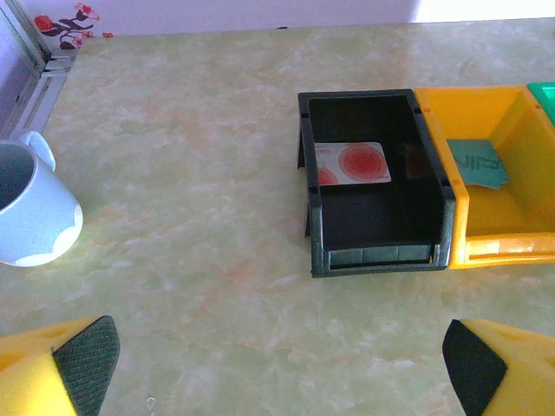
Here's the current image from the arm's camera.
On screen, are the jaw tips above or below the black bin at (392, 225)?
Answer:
below
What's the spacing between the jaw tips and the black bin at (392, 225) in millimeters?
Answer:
roughly 278 mm
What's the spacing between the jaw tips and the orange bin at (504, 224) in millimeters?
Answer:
roughly 344 mm
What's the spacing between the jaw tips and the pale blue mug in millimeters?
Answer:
roughly 285 mm
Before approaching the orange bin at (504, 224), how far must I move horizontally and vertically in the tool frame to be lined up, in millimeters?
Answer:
228 mm to the right, then 113 mm down
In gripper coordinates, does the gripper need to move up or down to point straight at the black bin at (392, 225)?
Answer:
down
